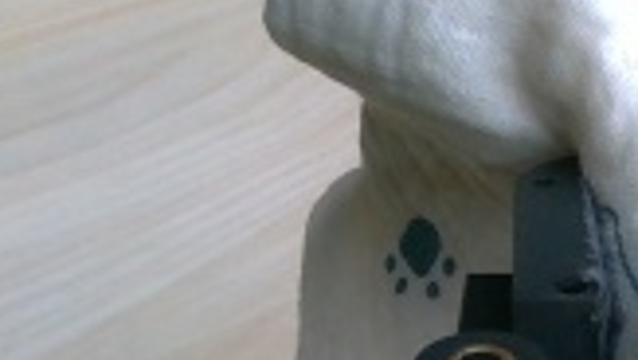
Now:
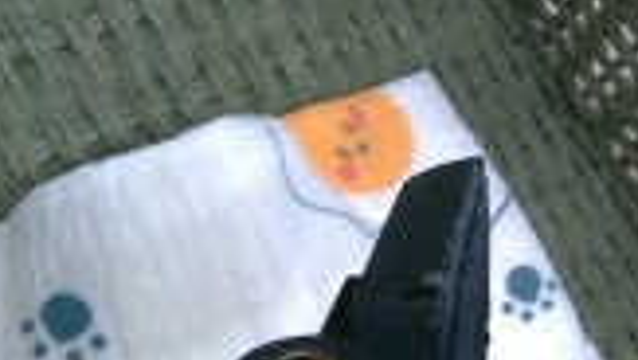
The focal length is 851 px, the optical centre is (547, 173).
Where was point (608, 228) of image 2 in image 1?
out of view
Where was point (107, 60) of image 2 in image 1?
out of view
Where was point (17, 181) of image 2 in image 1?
out of view
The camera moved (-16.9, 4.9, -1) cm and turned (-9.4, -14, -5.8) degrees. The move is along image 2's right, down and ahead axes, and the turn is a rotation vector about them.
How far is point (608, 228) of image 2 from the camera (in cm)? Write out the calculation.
Same point in image 1: out of view, so can't triangulate
Depth by eye ~ 26.1 cm
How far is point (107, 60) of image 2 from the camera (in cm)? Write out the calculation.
Same point in image 1: out of view, so can't triangulate
Depth by eye ~ 21.8 cm
